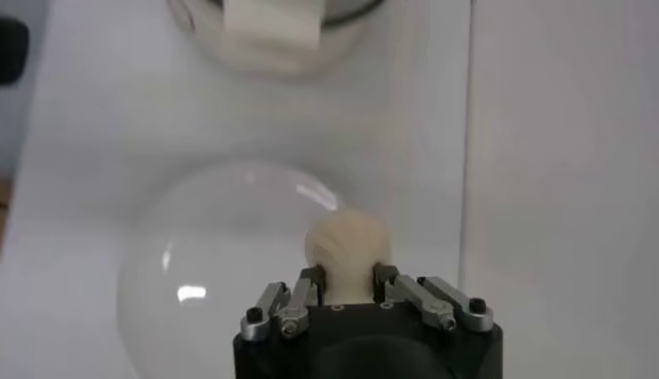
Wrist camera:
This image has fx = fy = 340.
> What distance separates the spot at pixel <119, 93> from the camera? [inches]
17 inches.
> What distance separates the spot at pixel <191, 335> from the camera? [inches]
17 inches.
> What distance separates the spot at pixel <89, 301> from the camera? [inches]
15 inches.
